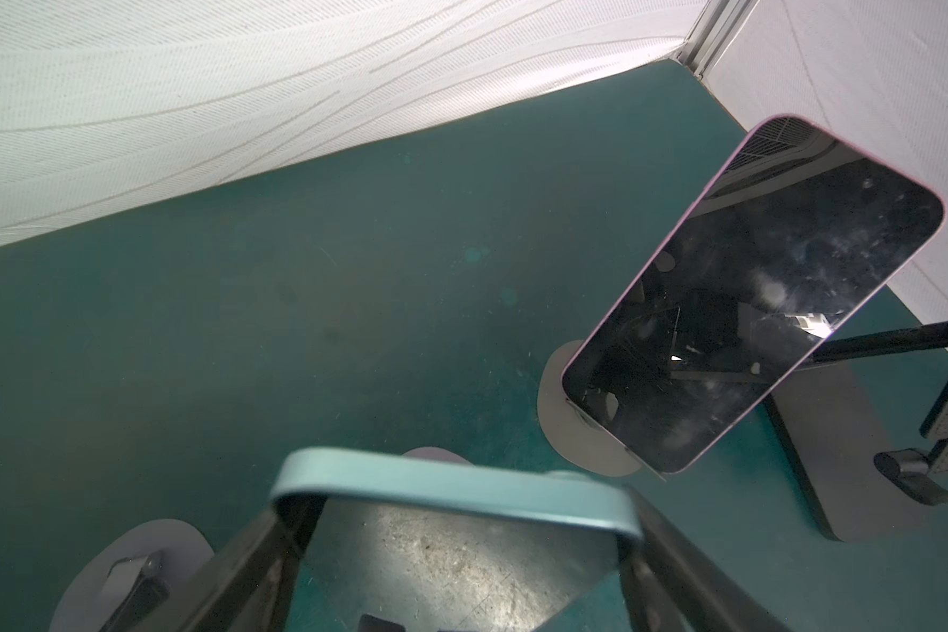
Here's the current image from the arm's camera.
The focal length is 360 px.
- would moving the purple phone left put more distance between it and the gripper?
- no
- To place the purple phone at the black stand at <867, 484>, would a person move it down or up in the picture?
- down
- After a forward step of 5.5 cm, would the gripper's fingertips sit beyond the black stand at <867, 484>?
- no
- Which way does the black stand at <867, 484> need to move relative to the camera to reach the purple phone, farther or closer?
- closer
